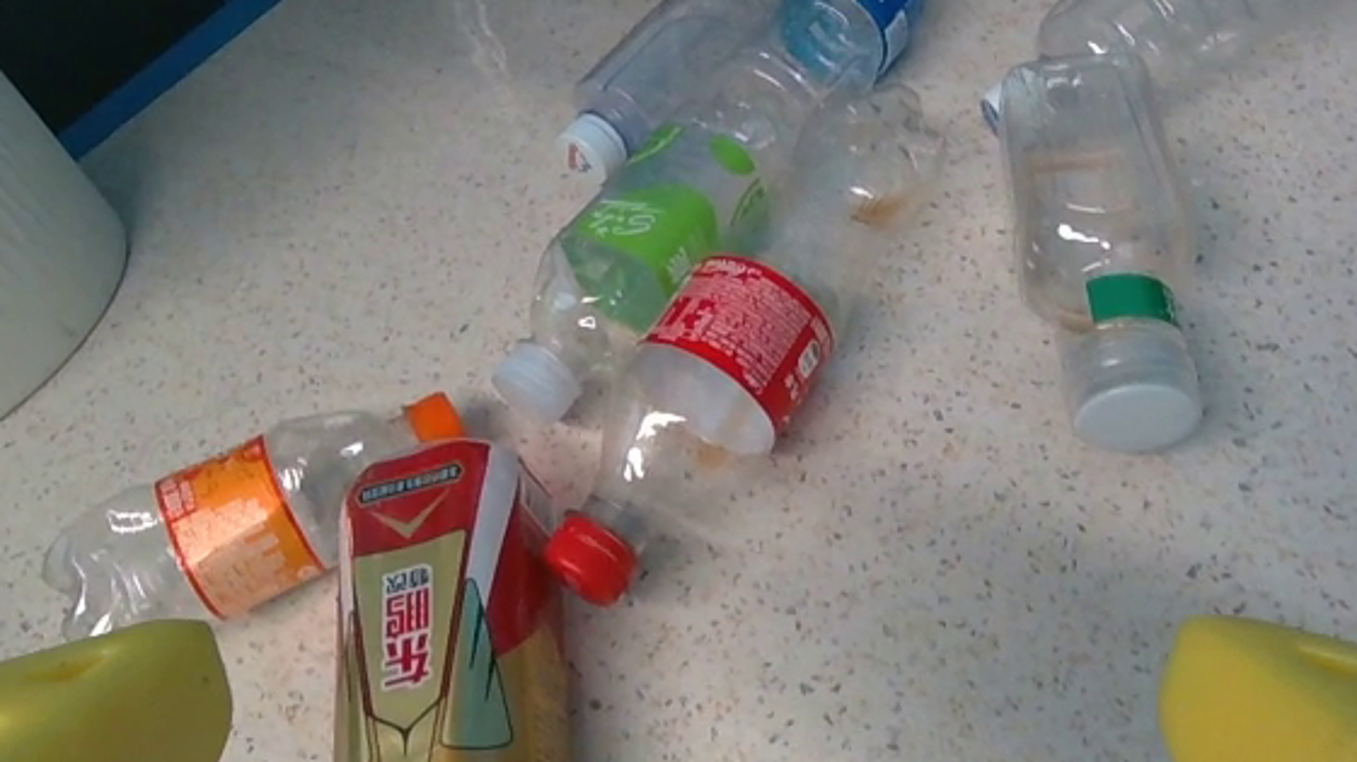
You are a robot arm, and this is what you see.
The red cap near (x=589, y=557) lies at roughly 30.7 cm from the camera.
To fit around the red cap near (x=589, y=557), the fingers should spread 2.9 cm.
